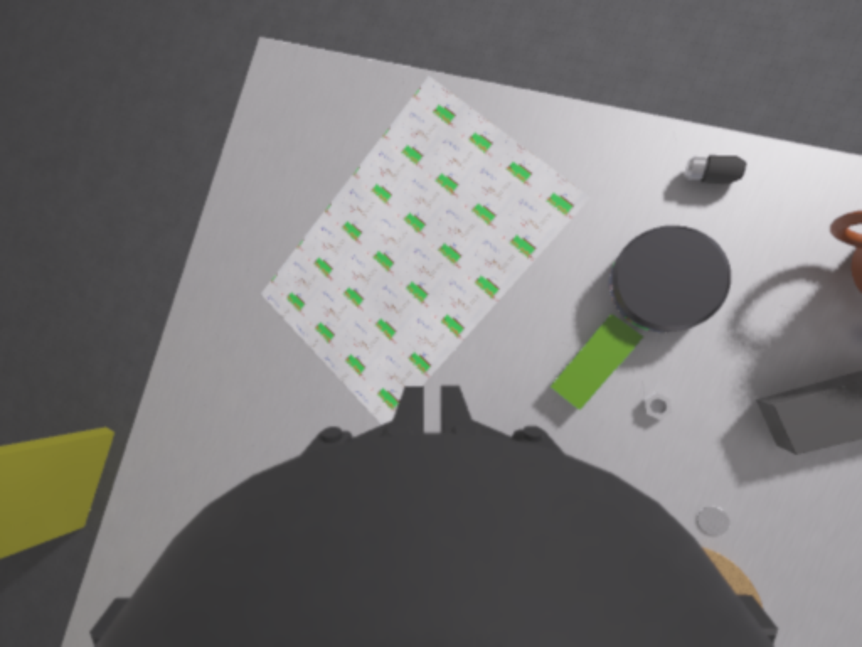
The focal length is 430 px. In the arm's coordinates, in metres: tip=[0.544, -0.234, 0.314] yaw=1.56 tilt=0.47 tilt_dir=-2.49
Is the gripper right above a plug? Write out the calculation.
Plug: pixel (716, 169)
Where the gripper would land: (524, 366)
Error right in the picture ≈ 0.154 m
Error up in the picture ≈ 0.159 m
Picture right, in the arm's axes = (cos(yaw), sin(yaw)) = (cos(1.56), sin(1.56)) = (0.011, 1.000)
Picture up, in the arm's axes = (-sin(yaw), cos(yaw)) = (-1.000, 0.011)
Move = error right × picture right + error up × picture up = 0.154 × (0.011, 1.000) + 0.159 × (-1.000, 0.011) = (-0.157, 0.156) m
Target = tip + move = (0.544, -0.234) + (-0.157, 0.156) = (0.387, -0.078) m
Distance to move = √((-0.157)² + 0.156²) = 0.221 m
Lined up (within 0.02 m)? 0.221 ≥ 0.02, so no
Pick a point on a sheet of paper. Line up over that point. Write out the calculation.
Sheet of paper: pixel (420, 246)
Where the gripper would land: (524, 366)
Error right in the picture ≈ -0.102 m
Error up in the picture ≈ 0.119 m
Picture right, in the arm's axes = (cos(yaw), sin(yaw)) = (cos(1.56), sin(1.56)) = (0.011, 1.000)
Picture up, in the arm's axes = (-sin(yaw), cos(yaw)) = (-1.000, 0.011)
Move = error right × picture right + error up × picture up = -0.102 × (0.011, 1.000) + 0.119 × (-1.000, 0.011) = (-0.120, -0.101) m
Target = tip + move = (0.544, -0.234) + (-0.120, -0.101) = (0.424, -0.335) m
Distance to move = √((-0.120)² + (-0.101)²) = 0.157 m
Lined up before the move (within 0.02 m)? 0.157 ≥ 0.02, so no
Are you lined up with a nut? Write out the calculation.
Nut: pixel (664, 411)
Where the gripper would land: (524, 366)
Error right in the picture ≈ 0.114 m
Error up in the picture ≈ -0.037 m
Picture right, in the arm's axes = (cos(yaw), sin(yaw)) = (cos(1.56), sin(1.56)) = (0.011, 1.000)
Picture up, in the arm's axes = (-sin(yaw), cos(yaw)) = (-1.000, 0.011)
Move = error right × picture right + error up × picture up = 0.114 × (0.011, 1.000) + (-0.037) × (-1.000, 0.011) = (0.038, 0.114) m
Target = tip + move = (0.544, -0.234) + (0.038, 0.114) = (0.582, -0.120) m
Distance to move = √(0.038² + 0.114²) = 0.120 m
Lined up (within 0.02 m)? 0.120 ≥ 0.02, so no
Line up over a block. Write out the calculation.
Block: pixel (596, 361)
Where the gripper would land: (524, 366)
Error right in the picture ≈ 0.062 m
Error up in the picture ≈ 0.006 m
Picture right, in the arm's axes = (cos(yaw), sin(yaw)) = (cos(1.56), sin(1.56)) = (0.011, 1.000)
Picture up, in the arm's axes = (-sin(yaw), cos(yaw)) = (-1.000, 0.011)
Move = error right × picture right + error up × picture up = 0.062 × (0.011, 1.000) + 0.006 × (-1.000, 0.011) = (-0.005, 0.062) m
Target = tip + move = (0.544, -0.234) + (-0.005, 0.062) = (0.539, -0.172) m
Distance to move = √((-0.005)² + 0.062²) = 0.062 m
Lined up before the move (within 0.02 m)? 0.062 ≥ 0.02, so no
